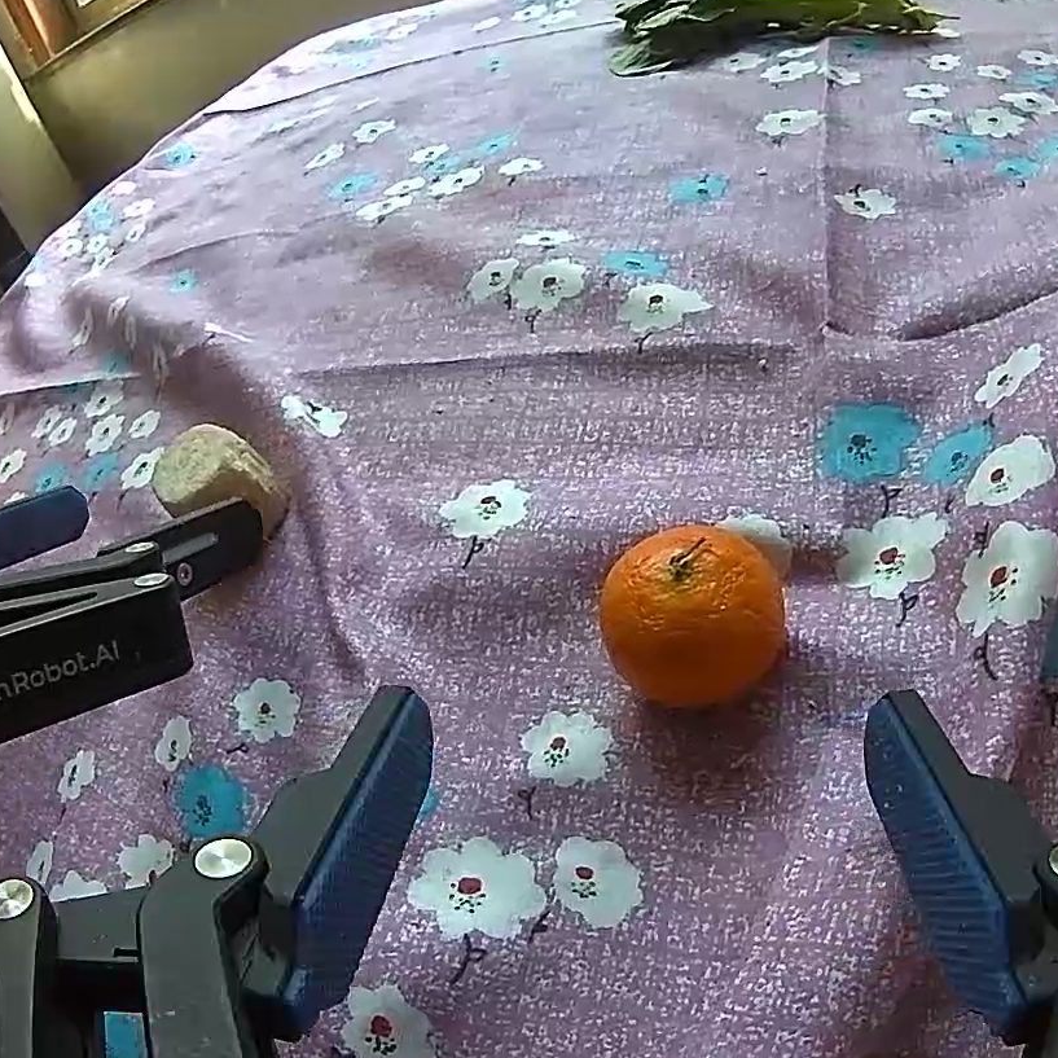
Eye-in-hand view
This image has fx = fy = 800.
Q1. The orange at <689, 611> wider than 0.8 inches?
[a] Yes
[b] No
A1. [a] Yes

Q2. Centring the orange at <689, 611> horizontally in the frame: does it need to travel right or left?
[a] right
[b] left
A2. [b] left

